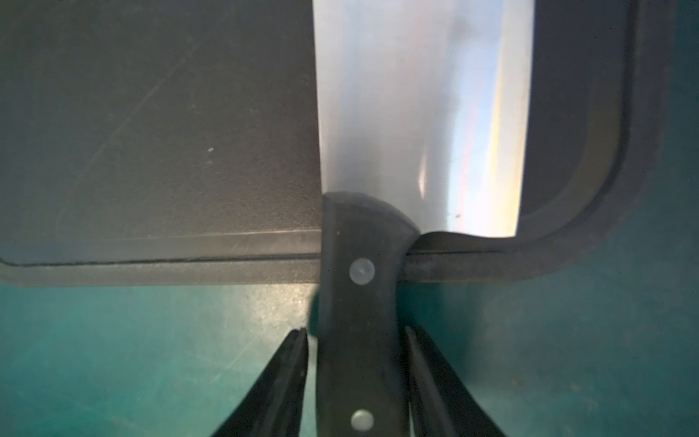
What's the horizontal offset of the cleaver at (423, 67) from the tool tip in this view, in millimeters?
18 millimeters right
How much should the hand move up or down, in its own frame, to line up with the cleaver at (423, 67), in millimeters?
92 millimeters up
